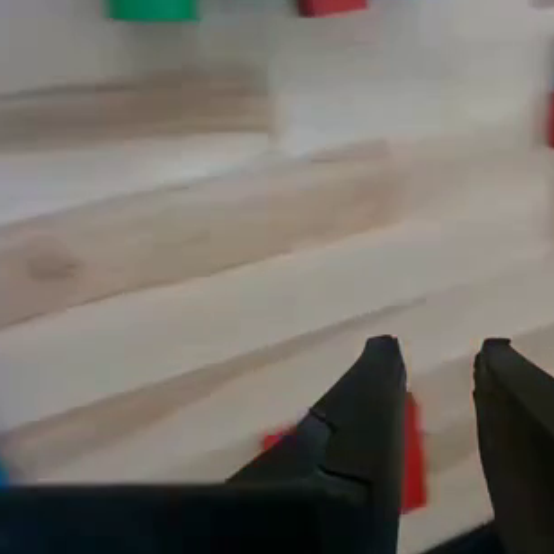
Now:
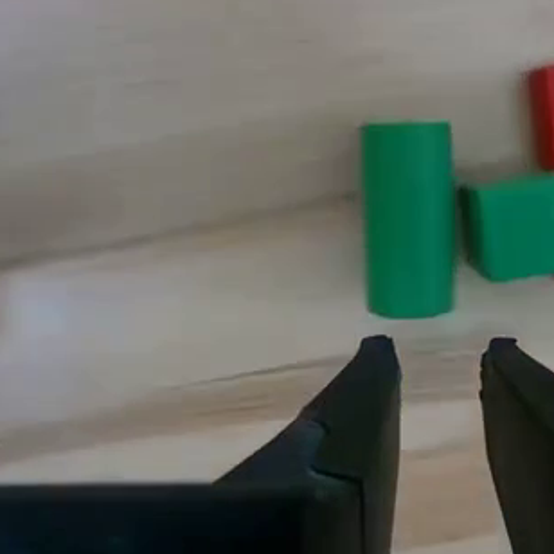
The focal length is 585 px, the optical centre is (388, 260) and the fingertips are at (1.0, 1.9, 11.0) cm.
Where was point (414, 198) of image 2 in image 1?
out of view
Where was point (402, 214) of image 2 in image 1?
out of view
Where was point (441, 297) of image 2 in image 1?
[182, 7]
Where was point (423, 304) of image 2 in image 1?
[162, 11]
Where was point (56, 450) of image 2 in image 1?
out of view
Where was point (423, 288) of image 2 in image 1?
out of view
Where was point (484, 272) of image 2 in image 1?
out of view
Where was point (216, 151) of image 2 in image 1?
out of view
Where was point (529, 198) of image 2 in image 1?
out of view
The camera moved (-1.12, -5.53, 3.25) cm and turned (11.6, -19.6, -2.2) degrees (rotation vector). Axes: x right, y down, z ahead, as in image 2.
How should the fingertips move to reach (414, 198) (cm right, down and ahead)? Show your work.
In image 1: out of view, so can't triangulate
Estimated depth ≈ 17.4 cm
Right of the camera = (x - centre x) · depth / focal length = (414 - 388) · 17.4 / 585 = 0.8 cm
Down from the camera = (y - centre y) · depth / focal length = (198 - 260) · 17.4 / 585 = -1.8 cm
From the fingertips = (right, down, depth) - fingertips = (0.8, -1.8, 17.4) - (1.0, 1.9, 11.0) = (-0.2, -3.7, 6.4) cm
Between the fingers? no
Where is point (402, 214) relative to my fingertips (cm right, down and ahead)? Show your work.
In image 1: out of view, so can't triangulate
Estimated depth ≈ 17.5 cm
Right of the camera = (x - centre x) · depth / focal length = (402 - 388) · 17.5 / 585 = 0.4 cm
Down from the camera = (y - centre y) · depth / focal length = (214 - 260) · 17.5 / 585 = -1.4 cm
From the fingertips = (right, down, depth) - fingertips = (0.4, -1.4, 17.5) - (1.0, 1.9, 11.0) = (-0.6, -3.3, 6.5) cm
Between the fingers? no
